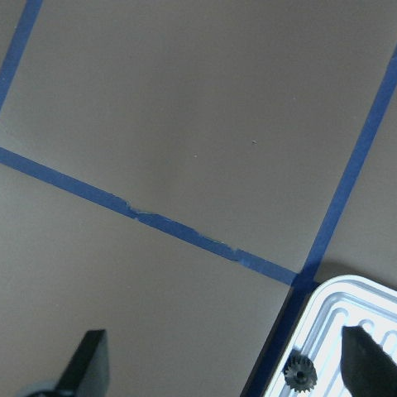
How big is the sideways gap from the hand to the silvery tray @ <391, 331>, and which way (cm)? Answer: 12.5 to the right
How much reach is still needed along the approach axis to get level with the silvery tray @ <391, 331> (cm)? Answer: 10.2
